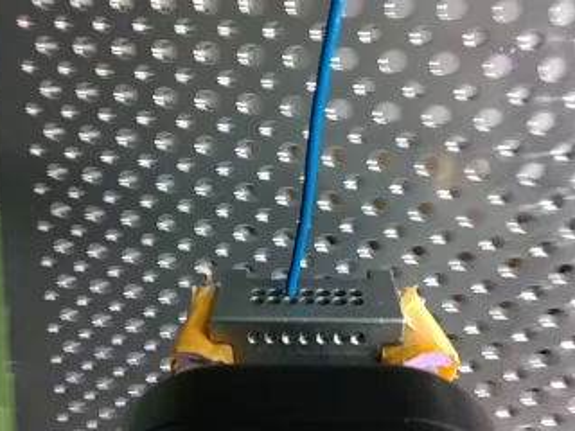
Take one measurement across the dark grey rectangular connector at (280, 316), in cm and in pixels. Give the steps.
True size ~ 4.1 cm
Opposite edges: (212, 316), (401, 316)
Size in the image = 401 - 212 = 189 px
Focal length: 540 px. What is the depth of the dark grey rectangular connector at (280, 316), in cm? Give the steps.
Distance = focal length * true size / size in the image = 540 * 4.1 / 189 = 11.7 cm
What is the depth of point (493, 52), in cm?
20.7
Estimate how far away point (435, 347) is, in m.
0.12
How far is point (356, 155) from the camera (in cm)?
23.2
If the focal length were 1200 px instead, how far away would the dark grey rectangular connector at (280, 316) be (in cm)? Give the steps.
Distance = focal length * true size / size in the image = 1200 * 4.1 / 189 = 26.0 cm
